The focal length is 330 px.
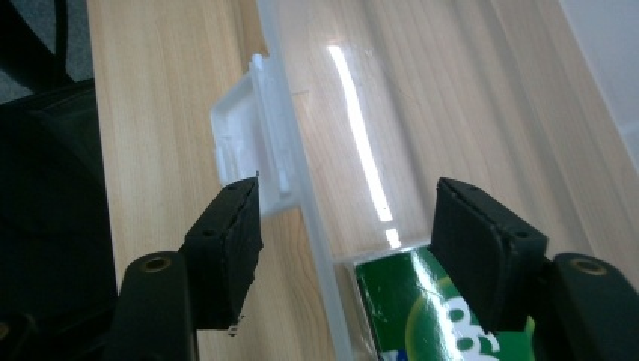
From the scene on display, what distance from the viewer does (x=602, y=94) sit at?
0.245 metres

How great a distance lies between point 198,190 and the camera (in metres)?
0.224

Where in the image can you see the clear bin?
(469, 113)

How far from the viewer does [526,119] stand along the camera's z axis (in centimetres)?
23.9

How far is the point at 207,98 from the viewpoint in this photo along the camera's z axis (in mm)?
239

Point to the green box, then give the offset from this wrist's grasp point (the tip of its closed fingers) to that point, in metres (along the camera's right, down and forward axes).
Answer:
[422,316], offset (0.035, 0.051, 0.024)

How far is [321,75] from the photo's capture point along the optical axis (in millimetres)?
245

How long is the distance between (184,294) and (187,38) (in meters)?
0.244

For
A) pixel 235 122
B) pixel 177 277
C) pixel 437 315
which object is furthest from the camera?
pixel 235 122

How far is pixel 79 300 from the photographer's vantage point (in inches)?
9.04

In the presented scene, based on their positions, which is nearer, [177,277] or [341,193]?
[177,277]

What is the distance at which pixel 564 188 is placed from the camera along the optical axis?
0.228 m

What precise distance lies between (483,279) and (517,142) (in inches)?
7.77

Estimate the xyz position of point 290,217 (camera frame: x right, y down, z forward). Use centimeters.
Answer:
(-1.9, 2.5, 22.1)

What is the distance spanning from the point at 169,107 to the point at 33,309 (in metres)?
0.165

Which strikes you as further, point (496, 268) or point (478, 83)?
point (478, 83)

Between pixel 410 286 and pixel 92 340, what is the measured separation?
9.04 inches

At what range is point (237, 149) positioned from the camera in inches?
6.78

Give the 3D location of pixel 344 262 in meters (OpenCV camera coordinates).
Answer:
(0.017, 0.054, 0.214)
